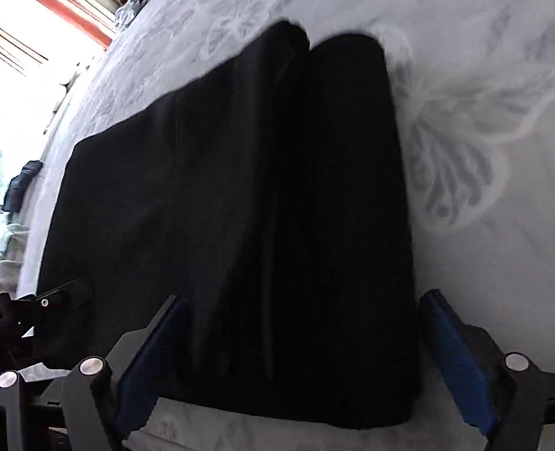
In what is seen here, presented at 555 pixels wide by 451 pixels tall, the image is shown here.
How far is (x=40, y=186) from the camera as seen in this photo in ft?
4.476

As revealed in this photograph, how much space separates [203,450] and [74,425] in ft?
0.431

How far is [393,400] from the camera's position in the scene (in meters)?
0.098

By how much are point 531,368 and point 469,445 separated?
0.152 ft

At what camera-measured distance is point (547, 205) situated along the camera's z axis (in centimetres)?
9.2

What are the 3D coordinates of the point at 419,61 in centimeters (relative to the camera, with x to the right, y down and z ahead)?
(7.5, -8.7, 15.2)

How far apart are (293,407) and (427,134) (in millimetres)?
131

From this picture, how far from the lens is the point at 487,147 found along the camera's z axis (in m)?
0.115

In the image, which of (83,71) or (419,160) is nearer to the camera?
(419,160)

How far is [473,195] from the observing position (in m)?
0.114

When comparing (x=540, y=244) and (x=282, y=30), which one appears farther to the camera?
(x=282, y=30)

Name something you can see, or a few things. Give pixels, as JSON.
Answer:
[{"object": "pants", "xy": [250, 204]}]

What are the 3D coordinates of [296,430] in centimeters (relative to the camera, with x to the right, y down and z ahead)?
(0.7, 9.1, 12.9)

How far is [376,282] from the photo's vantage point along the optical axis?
0.112 m

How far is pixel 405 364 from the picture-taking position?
0.101 meters

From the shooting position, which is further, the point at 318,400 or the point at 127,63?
the point at 127,63

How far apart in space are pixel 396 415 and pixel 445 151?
10.7 centimetres

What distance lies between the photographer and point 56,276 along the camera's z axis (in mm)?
245
